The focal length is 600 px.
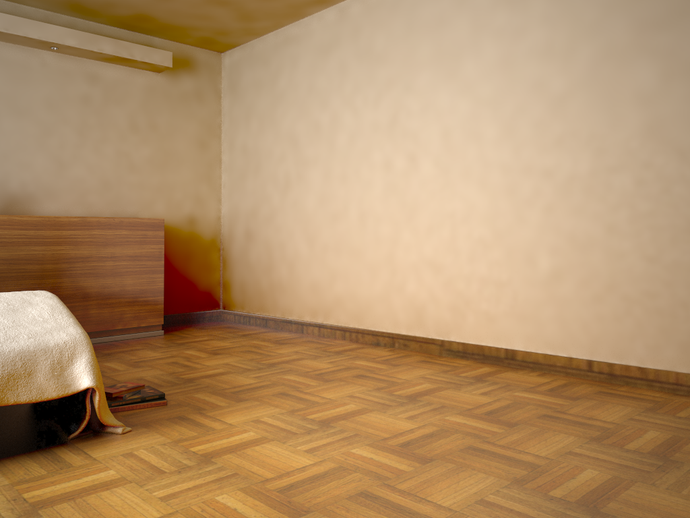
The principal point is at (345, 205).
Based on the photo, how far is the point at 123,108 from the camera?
4.90 m

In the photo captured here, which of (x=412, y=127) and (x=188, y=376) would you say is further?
(x=412, y=127)

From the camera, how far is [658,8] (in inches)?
111

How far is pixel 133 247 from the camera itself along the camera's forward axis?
14.6 ft

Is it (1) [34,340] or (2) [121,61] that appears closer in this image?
(1) [34,340]

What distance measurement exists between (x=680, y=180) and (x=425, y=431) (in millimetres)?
1644

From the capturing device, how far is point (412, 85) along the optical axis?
3.89 metres

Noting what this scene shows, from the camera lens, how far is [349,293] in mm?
4246

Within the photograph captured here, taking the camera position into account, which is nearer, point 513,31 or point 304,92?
point 513,31

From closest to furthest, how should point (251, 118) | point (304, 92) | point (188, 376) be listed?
point (188, 376)
point (304, 92)
point (251, 118)

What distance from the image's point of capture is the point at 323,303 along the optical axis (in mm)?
4441

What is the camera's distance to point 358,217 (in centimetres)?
420

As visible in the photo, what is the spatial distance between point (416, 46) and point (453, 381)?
2.11 metres

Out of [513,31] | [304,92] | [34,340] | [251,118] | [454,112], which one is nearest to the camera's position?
[34,340]

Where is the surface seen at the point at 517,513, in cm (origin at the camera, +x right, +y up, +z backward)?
(44, -79, -153)

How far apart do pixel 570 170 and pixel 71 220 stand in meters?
3.26

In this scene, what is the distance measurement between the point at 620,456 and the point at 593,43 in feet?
6.60

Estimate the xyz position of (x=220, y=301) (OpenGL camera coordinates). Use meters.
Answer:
(-1.14, -0.88, -5.43)

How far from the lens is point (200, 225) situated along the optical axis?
5330 mm

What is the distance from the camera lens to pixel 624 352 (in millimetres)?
2870

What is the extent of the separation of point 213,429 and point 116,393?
0.55 m

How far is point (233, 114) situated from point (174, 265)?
144 cm

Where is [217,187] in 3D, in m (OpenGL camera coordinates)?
(-1.17, 0.16, -5.47)
